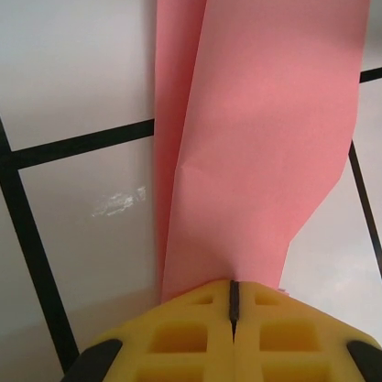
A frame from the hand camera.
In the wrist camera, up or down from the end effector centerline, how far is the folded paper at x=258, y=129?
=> up: 3.6 cm
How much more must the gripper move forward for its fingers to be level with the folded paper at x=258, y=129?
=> 3.0 cm
